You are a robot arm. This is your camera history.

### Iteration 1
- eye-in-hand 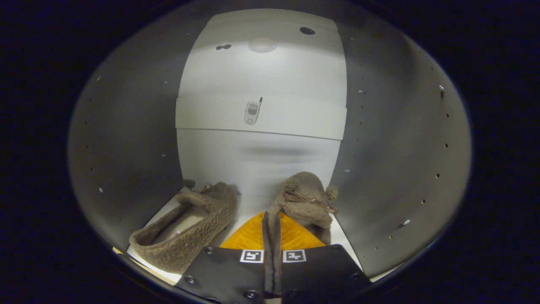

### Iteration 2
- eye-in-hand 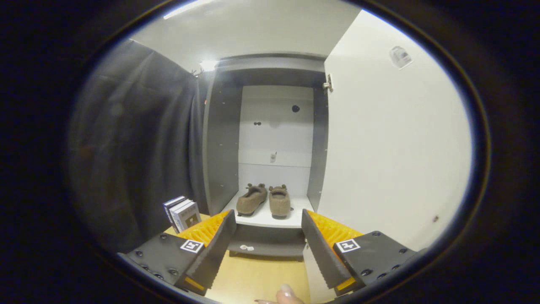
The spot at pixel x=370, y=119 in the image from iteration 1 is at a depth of 15.5 centimetres.
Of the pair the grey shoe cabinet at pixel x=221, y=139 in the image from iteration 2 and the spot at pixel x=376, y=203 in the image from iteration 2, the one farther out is the grey shoe cabinet at pixel x=221, y=139 in the image from iteration 2.
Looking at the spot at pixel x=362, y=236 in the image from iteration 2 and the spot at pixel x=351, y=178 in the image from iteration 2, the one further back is the spot at pixel x=351, y=178 in the image from iteration 2.
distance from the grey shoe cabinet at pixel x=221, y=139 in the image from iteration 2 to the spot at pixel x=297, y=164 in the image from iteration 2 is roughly 36.4 centimetres
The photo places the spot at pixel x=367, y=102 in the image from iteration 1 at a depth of 15.9 centimetres.
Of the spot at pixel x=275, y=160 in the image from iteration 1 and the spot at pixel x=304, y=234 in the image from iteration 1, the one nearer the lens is the spot at pixel x=304, y=234 in the image from iteration 1.
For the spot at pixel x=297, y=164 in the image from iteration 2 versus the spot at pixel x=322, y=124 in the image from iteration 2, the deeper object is the spot at pixel x=297, y=164 in the image from iteration 2.
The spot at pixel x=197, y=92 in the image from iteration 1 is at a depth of 21.4 centimetres.
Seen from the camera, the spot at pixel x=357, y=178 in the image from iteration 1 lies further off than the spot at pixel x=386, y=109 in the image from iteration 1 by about 6.6 centimetres.
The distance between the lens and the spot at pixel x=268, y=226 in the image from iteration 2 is 39.6 centimetres.
